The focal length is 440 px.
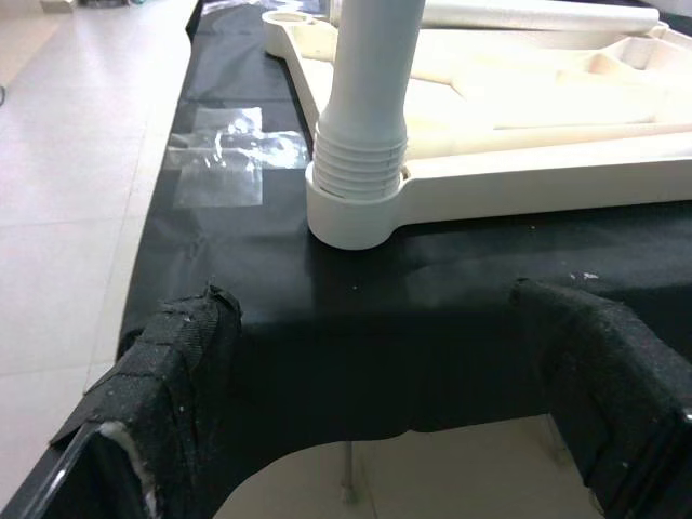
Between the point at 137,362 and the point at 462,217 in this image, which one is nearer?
the point at 137,362

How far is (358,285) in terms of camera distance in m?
0.23

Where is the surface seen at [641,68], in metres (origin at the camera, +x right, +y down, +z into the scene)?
(0.326, -0.211, 0.492)

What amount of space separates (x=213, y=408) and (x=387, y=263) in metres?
0.17

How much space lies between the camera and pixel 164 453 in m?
0.07

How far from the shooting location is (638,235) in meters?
0.26

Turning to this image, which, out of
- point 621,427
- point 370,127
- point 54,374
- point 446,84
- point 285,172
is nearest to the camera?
point 621,427

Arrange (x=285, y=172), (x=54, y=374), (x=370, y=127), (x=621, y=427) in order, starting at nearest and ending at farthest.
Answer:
(x=621, y=427) → (x=370, y=127) → (x=285, y=172) → (x=54, y=374)

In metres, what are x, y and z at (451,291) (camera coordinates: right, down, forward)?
(0.053, 0.018, 0.230)

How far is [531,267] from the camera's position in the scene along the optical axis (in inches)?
9.48

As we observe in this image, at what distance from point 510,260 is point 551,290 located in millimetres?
160

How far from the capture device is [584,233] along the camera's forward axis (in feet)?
0.86

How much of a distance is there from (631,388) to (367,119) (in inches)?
6.38

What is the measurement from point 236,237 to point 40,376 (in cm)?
90.5

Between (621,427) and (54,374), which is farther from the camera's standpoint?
(54,374)

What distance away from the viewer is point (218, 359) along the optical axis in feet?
0.28

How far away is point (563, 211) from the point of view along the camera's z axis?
27.8cm

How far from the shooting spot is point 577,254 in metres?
0.25

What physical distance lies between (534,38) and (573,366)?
491mm

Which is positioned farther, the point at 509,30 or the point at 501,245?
the point at 509,30

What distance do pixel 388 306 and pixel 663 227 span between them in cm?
18.6

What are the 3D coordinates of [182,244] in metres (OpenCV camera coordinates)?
(-0.094, -0.007, 0.248)

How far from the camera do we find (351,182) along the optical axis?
0.22m
